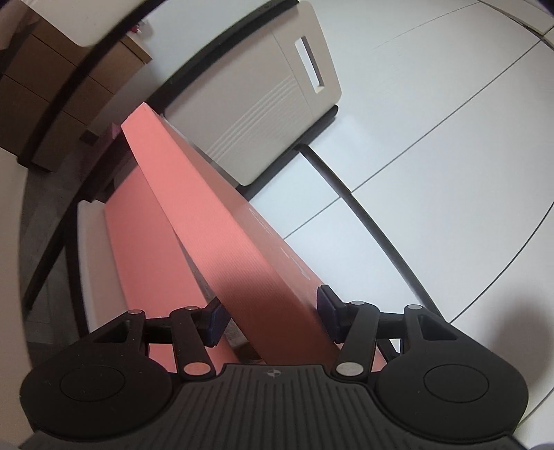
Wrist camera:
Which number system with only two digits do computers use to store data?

Binary

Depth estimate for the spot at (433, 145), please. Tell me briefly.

Maybe 19.4 in.

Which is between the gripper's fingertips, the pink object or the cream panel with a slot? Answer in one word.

Pink

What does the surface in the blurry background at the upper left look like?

Brown, like wood

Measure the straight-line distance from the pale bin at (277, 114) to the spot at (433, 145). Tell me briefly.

Approximately 14.2 in.

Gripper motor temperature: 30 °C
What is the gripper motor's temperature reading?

30 °C

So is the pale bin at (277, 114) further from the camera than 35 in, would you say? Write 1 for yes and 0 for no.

0

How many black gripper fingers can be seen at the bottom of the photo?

Two

